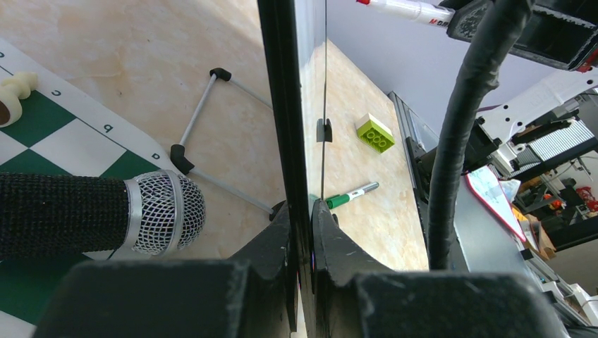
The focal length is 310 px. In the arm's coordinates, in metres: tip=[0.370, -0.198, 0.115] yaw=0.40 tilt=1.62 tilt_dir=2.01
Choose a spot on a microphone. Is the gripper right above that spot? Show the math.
Microphone: at (67, 214)
Going straight down, the gripper lands at: (210, 280)
Error right in the image ≈ -0.090 m
Error up in the image ≈ -0.008 m (as if seen from straight overhead; perspective puts the point's pixel above the landing spot)
Image right, in the arm's axes = (cos(yaw), sin(yaw)) = (cos(0.40), sin(0.40)) = (0.921, 0.389)
Image up, in the arm's axes = (-sin(yaw), cos(yaw)) = (-0.389, 0.921)
Move = error right · image right + error up · image up = -0.090 · (0.921, 0.389) + (-0.008) · (-0.389, 0.921) = (-0.080, -0.042) m
New position = tip + move = (0.370, -0.198) + (-0.080, -0.042) = (0.290, -0.240) m
Length of the move = √((-0.080)² + (-0.042)²) = 0.090 m
Lined up (within 0.02 m)? 0.090 ≥ 0.02, so no
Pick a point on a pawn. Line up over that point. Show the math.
Pawn: at (17, 86)
Going straight down, the gripper lands at: (210, 280)
Error right in the image ≈ -0.151 m
Error up in the image ≈ 0.070 m
Image right, in the arm's axes = (cos(yaw), sin(yaw)) = (cos(0.40), sin(0.40)) = (0.921, 0.389)
Image up, in the arm's axes = (-sin(yaw), cos(yaw)) = (-0.389, 0.921)
Move = error right · image right + error up · image up = -0.151 · (0.921, 0.389) + 0.070 · (-0.389, 0.921) = (-0.166, 0.006) m
New position = tip + move = (0.370, -0.198) + (-0.166, 0.006) = (0.204, -0.192) m
Length of the move = √((-0.166)² + 0.006²) = 0.166 m
Already lined up (within 0.02 m)? 0.166 ≥ 0.02, so no
